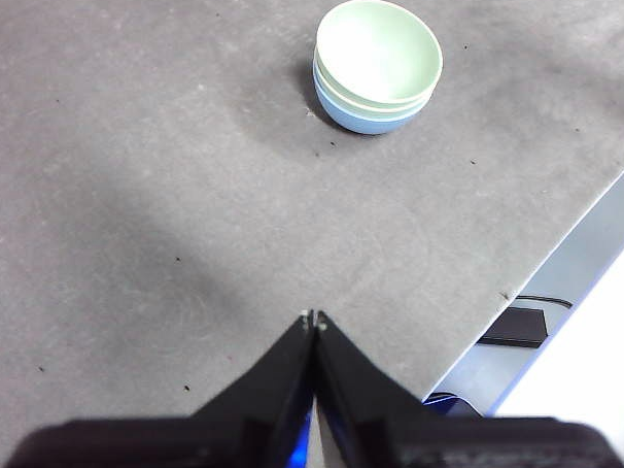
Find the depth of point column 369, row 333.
About 45.0 cm

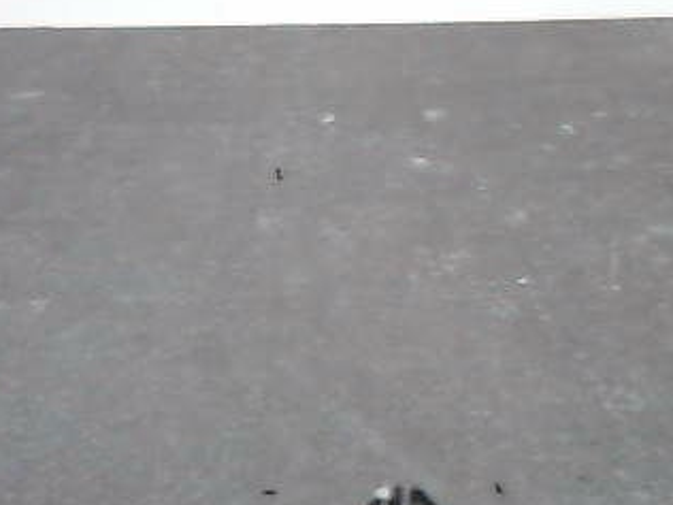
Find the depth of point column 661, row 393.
About 34.6 cm

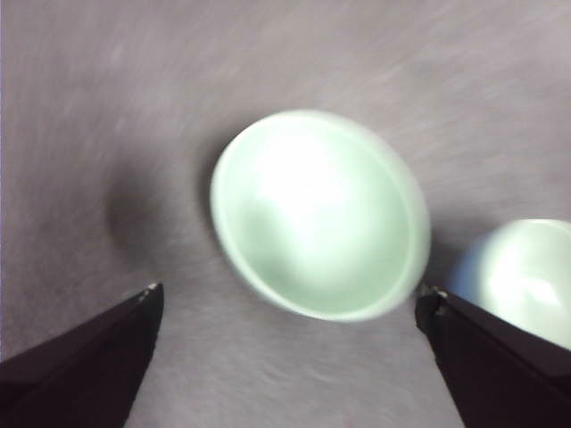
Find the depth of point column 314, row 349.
About 27.6 cm

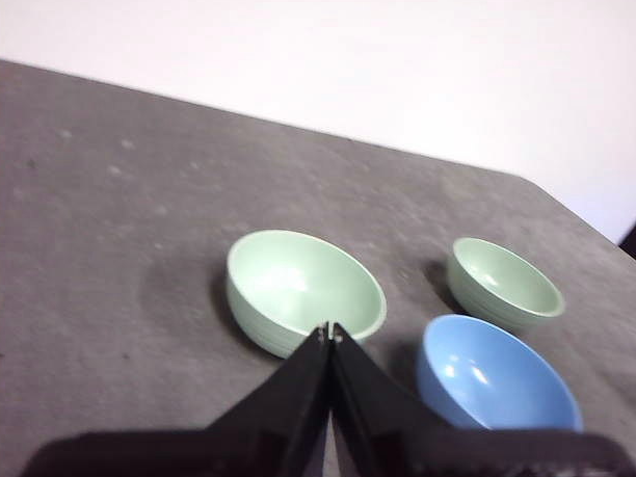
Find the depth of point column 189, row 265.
About 44.0 cm

